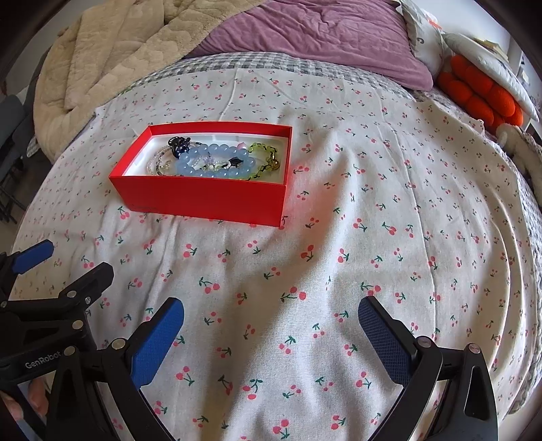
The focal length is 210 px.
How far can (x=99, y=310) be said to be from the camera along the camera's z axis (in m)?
0.144

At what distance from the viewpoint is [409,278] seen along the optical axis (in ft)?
0.554

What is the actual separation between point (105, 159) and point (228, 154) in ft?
0.781

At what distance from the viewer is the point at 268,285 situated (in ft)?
0.545

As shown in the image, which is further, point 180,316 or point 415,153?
point 415,153

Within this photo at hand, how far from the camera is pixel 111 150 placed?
0.253 metres

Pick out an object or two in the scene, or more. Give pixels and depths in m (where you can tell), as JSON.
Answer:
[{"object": "clear bead strand", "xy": [157, 161]}, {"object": "red box", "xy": [203, 198], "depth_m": 0.174}, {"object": "pale blue bead bracelet", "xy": [216, 163]}, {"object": "black clip", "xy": [179, 144], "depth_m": 0.184}, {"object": "orange plush cushion", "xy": [482, 92]}, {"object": "purple blanket", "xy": [322, 37]}]

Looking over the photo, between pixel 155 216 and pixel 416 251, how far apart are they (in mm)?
284

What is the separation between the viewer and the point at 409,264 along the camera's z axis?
0.585 ft

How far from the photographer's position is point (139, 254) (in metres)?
0.180

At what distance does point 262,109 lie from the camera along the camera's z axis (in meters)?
0.293

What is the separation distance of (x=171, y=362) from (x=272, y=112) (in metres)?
0.350

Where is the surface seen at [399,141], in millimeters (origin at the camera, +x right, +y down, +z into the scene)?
(200, -152, 258)

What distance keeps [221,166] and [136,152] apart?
0.111 metres

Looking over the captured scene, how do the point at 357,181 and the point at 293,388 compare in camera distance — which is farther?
the point at 357,181

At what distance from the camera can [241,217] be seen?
19.2 centimetres

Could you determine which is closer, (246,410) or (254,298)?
(246,410)

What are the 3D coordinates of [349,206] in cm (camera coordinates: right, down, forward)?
(7.9, -3.3, 20.0)
